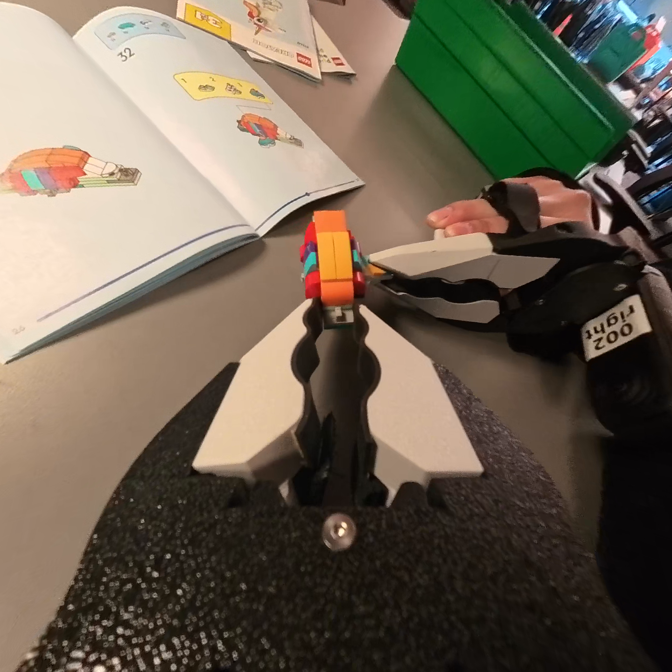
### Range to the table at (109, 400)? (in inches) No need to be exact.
4 in

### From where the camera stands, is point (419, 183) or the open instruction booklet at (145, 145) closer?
the open instruction booklet at (145, 145)

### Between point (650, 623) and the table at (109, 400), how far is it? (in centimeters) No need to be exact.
29 cm

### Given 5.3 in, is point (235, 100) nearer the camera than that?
no

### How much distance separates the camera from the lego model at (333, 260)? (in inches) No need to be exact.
5 in

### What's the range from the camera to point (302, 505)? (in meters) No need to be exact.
0.13 m

